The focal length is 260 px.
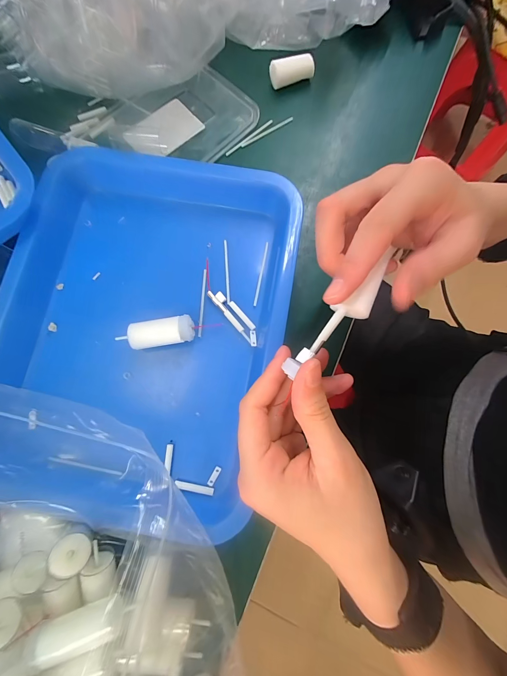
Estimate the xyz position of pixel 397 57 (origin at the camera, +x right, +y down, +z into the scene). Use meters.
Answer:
(0.155, -0.302, 0.284)

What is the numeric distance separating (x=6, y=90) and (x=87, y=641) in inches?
19.09

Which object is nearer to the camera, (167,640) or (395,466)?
(167,640)

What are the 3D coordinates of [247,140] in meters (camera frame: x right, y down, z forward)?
(-0.006, -0.198, 0.265)

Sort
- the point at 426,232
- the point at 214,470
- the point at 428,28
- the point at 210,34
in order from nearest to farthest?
1. the point at 426,232
2. the point at 214,470
3. the point at 210,34
4. the point at 428,28

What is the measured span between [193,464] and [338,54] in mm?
429

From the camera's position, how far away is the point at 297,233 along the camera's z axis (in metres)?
0.231

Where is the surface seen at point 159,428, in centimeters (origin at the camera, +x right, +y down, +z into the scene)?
(-7.5, 7.2, 20.9)

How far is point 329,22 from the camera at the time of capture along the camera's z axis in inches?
9.92

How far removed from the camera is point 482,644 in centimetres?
19.9

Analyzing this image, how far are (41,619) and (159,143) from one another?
37.5cm

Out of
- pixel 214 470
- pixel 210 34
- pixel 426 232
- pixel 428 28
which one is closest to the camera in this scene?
pixel 426 232

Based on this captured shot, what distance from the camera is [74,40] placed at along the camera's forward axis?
0.784ft

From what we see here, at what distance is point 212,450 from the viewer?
21.0cm

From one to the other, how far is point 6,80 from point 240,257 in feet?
1.062

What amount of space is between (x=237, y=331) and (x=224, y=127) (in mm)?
212

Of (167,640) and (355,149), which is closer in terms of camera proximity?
(167,640)

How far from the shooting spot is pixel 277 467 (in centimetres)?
13.2

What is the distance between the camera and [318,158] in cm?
26.0

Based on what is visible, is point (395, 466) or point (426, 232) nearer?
point (426, 232)

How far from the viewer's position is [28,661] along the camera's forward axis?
0.146 metres

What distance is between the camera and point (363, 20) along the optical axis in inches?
9.82

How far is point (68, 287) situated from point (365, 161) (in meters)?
0.306
